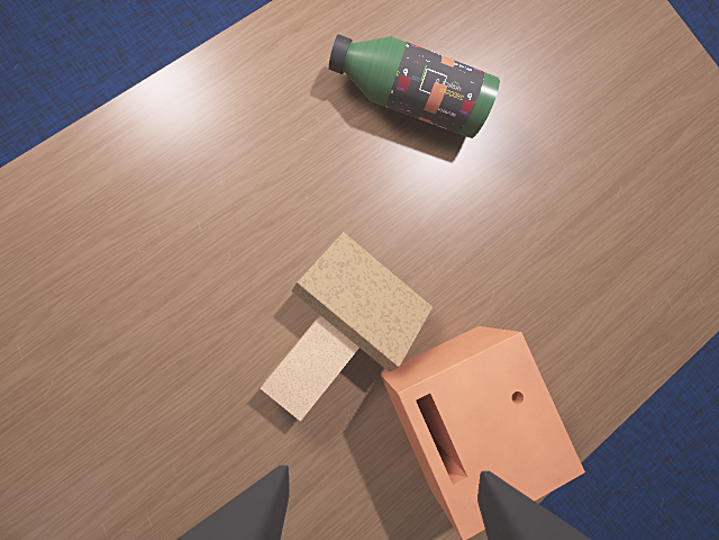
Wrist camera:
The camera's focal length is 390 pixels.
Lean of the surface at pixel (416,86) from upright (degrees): 52
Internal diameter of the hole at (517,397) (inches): 0.4
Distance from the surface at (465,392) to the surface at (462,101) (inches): 9.6
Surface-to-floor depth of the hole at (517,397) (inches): 0.4
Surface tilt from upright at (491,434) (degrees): 90
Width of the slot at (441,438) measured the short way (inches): 0.5
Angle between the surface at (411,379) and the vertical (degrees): 1
